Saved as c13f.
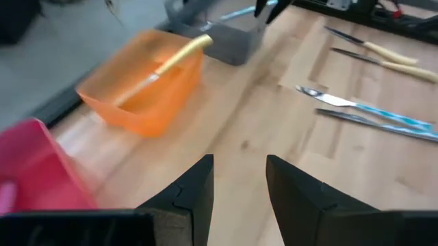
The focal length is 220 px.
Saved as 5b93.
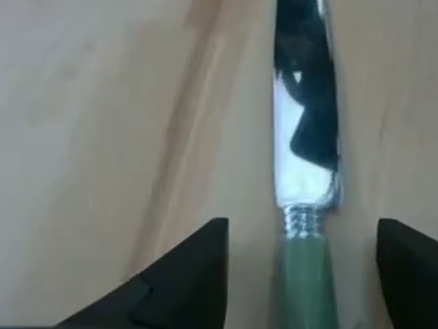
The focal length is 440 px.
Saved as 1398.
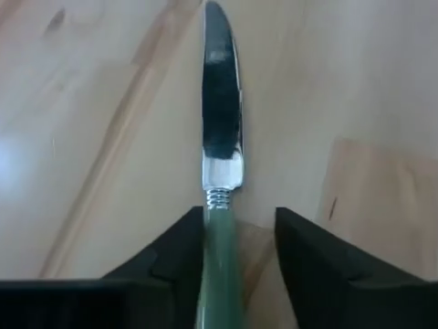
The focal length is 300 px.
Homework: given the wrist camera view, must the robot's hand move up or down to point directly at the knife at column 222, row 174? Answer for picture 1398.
up
